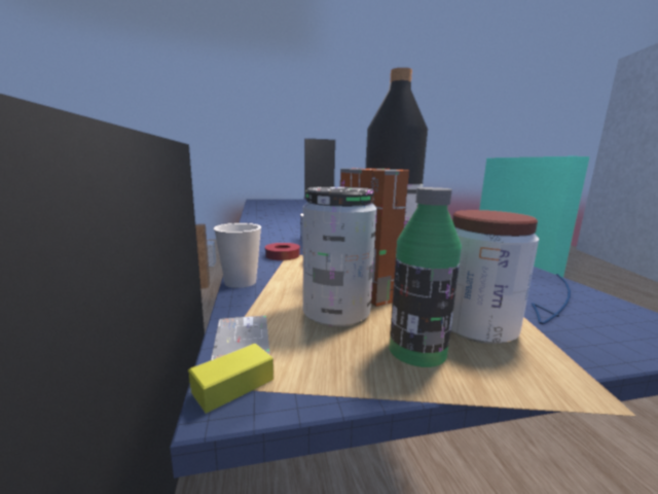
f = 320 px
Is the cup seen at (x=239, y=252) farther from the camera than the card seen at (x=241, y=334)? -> yes
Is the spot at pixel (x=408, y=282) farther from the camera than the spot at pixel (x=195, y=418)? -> yes
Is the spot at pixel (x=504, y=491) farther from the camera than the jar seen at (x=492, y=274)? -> yes
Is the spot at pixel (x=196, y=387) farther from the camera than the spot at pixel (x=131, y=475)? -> no
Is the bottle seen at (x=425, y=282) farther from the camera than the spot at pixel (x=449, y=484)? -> no
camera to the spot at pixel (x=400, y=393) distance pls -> ~26.1 cm
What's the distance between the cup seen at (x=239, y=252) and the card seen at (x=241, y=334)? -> ~14.6 cm
